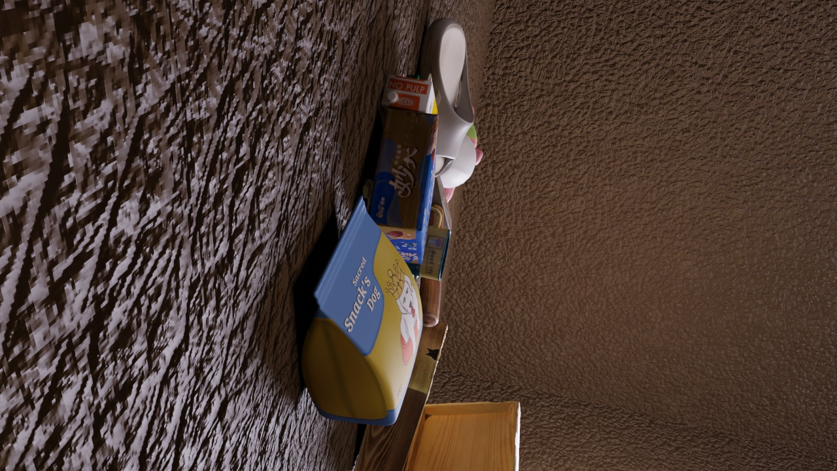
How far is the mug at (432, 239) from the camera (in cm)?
95.7
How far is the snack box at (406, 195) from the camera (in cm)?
82.3
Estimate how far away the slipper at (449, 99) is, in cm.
100.3
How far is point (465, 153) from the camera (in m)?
1.191
